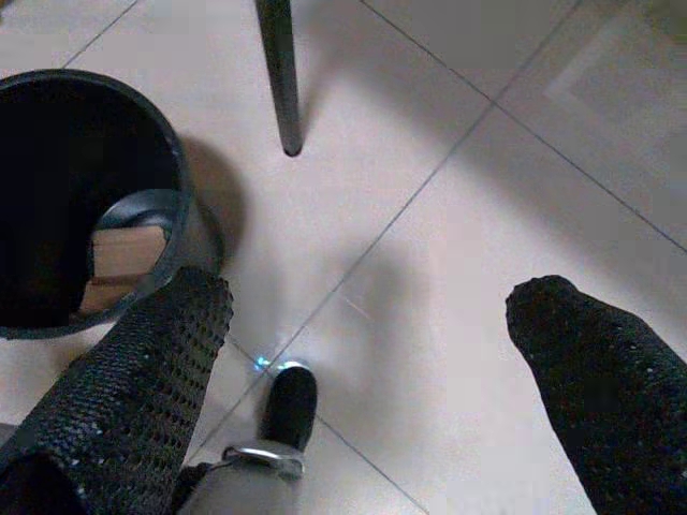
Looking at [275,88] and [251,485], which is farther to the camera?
[275,88]

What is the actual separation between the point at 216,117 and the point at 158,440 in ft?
2.120

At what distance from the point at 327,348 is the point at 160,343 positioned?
0.556m

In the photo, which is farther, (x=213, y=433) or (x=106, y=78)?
(x=213, y=433)

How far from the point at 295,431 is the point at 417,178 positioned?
396 millimetres

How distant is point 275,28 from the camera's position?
0.403 meters

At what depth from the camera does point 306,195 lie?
0.644 meters

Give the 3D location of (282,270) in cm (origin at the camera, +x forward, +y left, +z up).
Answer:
(62.7, 8.9, -2.6)

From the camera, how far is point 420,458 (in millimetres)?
594

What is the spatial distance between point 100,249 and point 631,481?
2.145ft

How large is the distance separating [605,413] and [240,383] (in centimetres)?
58.5

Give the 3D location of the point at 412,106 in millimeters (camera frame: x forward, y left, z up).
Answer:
(675, -105, 226)

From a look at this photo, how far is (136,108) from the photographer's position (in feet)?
1.367

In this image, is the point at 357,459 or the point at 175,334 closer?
the point at 175,334

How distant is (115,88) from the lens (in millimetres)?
402

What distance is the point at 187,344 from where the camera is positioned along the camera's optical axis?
7.8 centimetres

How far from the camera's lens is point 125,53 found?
0.667 m

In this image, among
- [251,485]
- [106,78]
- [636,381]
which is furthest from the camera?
[106,78]

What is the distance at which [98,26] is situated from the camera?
675 mm

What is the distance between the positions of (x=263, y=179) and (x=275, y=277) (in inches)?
5.71

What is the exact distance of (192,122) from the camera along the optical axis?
25.50 inches

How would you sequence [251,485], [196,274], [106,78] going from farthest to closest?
[106,78] > [251,485] > [196,274]

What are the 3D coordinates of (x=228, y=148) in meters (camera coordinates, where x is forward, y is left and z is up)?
(0.644, 0.172, 0.154)
